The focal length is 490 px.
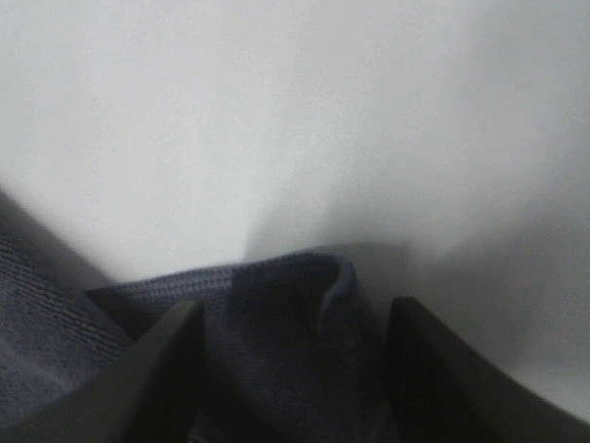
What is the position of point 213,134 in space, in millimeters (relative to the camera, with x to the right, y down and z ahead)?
(-21, -22, 126)

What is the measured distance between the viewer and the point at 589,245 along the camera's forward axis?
104 mm

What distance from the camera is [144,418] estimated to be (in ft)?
0.247

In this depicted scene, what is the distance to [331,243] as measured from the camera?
0.123 m

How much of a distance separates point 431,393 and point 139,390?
0.167 ft

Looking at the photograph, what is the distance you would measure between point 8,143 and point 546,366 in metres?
0.158

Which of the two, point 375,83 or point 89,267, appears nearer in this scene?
point 375,83

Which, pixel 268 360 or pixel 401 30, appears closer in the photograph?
pixel 401 30

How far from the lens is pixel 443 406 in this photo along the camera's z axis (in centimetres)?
8.5

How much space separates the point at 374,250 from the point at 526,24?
0.190 ft

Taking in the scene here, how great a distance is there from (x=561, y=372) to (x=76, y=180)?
13.5 centimetres

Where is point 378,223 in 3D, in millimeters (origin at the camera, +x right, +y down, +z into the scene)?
(20, 1, 118)

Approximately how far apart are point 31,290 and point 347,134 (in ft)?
0.341

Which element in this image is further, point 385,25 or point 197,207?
point 197,207

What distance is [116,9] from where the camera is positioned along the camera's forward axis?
0.127 metres

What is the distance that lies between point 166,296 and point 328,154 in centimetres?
6.3

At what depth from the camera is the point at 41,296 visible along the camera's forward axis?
14.6 cm

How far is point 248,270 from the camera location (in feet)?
0.425

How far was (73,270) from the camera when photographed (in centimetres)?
15.2

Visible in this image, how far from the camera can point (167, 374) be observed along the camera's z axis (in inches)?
3.45

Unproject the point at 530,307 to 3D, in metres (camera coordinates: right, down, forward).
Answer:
(0.053, 0.019, 0.111)
